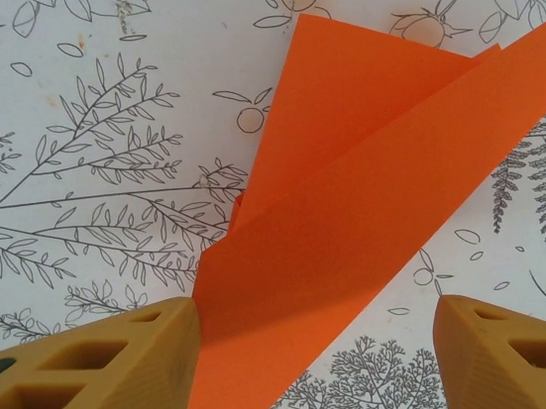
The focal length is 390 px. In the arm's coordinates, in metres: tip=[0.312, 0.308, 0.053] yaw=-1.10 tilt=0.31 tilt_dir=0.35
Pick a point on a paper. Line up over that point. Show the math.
Paper: at (281, 285)
Where the gripper would land: (315, 297)
Gap right in the picture ≈ -0.009 m
Gap up in the picture ≈ 0.005 m
Picture right, in the arm's axes = (cos(yaw), sin(yaw)) = (cos(-1.10), sin(-1.10)) = (0.454, -0.891)
Picture up, in the arm's axes = (-sin(yaw), cos(yaw)) = (0.891, 0.454)
Move = gap right · picture right + gap up · picture up = -0.009 · (0.454, -0.891) + 0.005 · (0.891, 0.454) = (0.000, 0.010) m
New position = tip + move = (0.312, 0.308) + (0.000, 0.010) = (0.312, 0.318) m
Length of the move = √(0.000² + 0.010²) = 0.010 m
Lined up to begin with (within 0.02 m)? 0.010 < 0.02, so yes
